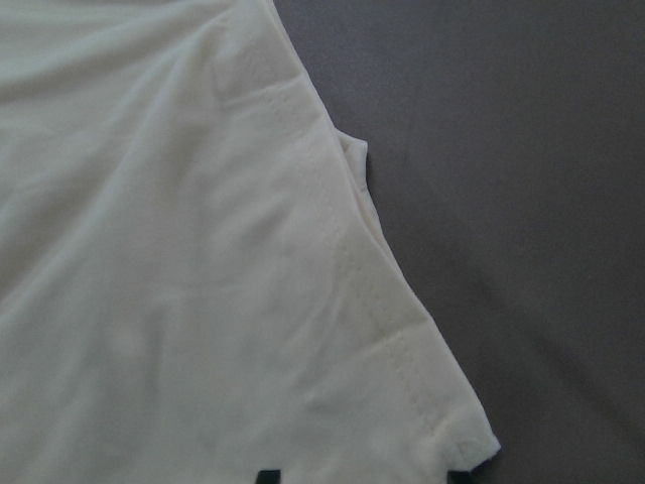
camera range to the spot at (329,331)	0.173 meters
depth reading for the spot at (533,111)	0.182 meters
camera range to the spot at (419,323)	0.166 meters
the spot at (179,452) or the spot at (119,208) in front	the spot at (179,452)
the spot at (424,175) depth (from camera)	0.183 meters
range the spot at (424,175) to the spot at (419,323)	0.058 meters
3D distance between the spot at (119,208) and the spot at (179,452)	0.098 meters
